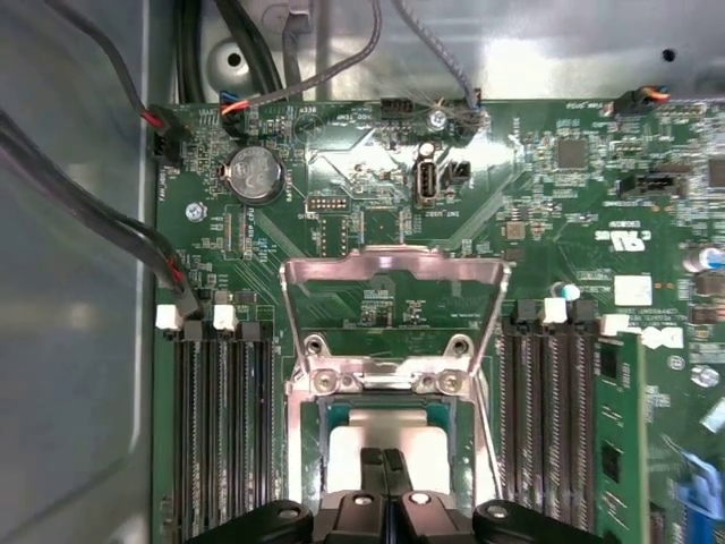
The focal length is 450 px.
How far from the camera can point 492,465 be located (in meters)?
0.17

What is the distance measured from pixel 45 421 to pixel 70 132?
83 millimetres

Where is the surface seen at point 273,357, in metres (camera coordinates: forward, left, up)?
(0.171, 0.034, -0.031)

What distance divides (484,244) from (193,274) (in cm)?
11.4

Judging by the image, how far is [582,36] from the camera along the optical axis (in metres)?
0.19

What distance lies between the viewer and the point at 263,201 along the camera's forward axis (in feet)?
0.56

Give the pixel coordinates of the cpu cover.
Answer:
[394,269]

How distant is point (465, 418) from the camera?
168 mm

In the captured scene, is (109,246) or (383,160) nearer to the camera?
(109,246)

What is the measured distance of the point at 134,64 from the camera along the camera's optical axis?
0.539 ft

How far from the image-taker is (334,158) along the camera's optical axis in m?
0.17

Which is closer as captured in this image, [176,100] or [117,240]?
[117,240]

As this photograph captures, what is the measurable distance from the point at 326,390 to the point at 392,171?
8.7 cm

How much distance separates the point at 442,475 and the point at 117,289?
5.22 inches

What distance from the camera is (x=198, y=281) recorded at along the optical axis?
175mm

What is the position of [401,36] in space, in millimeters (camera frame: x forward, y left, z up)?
(191, -17, 103)

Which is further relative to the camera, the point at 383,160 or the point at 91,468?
the point at 383,160

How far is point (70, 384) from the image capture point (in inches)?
5.13
